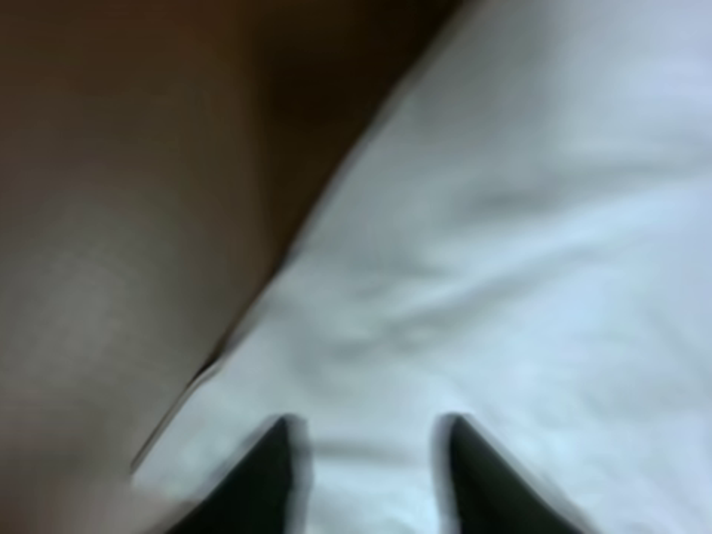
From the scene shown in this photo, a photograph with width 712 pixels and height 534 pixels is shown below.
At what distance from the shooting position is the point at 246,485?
6.5 cm

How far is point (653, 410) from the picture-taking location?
0.240 m

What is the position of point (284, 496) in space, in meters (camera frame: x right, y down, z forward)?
(-0.013, 0.042, 0.089)

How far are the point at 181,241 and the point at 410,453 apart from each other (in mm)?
131

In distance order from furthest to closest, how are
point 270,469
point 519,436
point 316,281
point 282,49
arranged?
point 519,436 > point 316,281 > point 282,49 > point 270,469

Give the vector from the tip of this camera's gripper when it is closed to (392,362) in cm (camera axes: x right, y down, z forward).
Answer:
(1.3, 0.5, 10.2)

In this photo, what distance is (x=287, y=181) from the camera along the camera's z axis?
17.0cm

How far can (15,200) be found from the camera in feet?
0.499

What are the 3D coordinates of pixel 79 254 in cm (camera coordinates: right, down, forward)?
(-9.1, -0.4, 16.0)

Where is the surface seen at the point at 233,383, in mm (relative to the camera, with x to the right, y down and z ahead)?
(-46, 44, 184)

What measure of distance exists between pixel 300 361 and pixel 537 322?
0.104 meters

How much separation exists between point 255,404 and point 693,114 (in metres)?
0.220

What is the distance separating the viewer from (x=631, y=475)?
24.8 cm

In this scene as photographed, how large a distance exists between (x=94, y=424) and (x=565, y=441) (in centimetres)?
20.6

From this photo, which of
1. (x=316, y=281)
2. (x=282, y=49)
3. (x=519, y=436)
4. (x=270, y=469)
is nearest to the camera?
(x=270, y=469)

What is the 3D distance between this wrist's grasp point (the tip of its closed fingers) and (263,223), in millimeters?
97

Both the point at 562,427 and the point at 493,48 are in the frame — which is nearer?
the point at 493,48

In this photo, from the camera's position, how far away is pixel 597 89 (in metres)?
0.188

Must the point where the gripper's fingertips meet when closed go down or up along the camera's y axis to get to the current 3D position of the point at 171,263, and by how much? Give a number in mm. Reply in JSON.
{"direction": "up", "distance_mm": 35}

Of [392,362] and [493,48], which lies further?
[392,362]

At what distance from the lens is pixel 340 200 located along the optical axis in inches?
6.92

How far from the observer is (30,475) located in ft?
0.573

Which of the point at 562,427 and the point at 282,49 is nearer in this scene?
the point at 282,49

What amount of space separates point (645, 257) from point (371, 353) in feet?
0.439

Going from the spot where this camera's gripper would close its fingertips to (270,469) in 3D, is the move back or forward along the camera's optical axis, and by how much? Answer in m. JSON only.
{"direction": "back", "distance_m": 0.019}

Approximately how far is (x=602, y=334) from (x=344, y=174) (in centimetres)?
14.3

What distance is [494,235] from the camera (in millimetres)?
194
